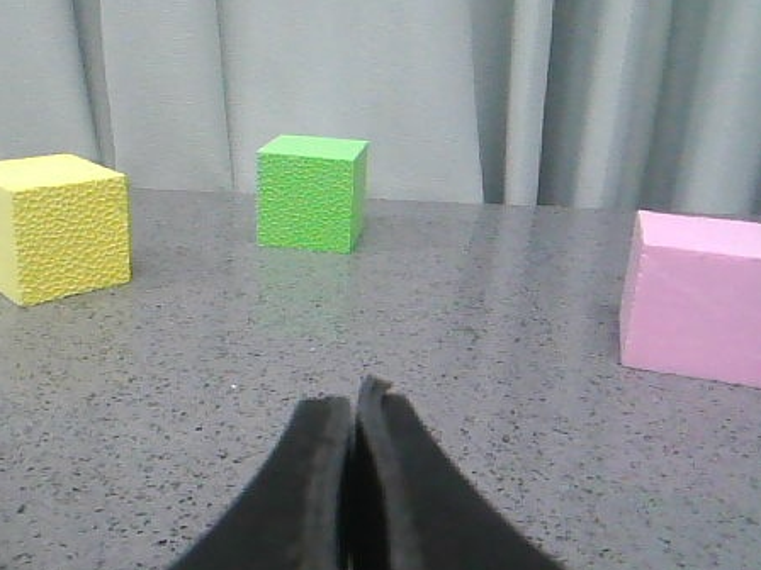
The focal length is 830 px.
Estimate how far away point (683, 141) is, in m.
0.670
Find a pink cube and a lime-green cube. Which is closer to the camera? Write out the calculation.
Pink cube: pixel (710, 282), depth ≈ 36.0 cm
Lime-green cube: pixel (310, 185), depth ≈ 50.4 cm
Comparison: 36.0 < 50.4
Closer: pink cube
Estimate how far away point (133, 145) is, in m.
0.631
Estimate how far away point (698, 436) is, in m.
0.326
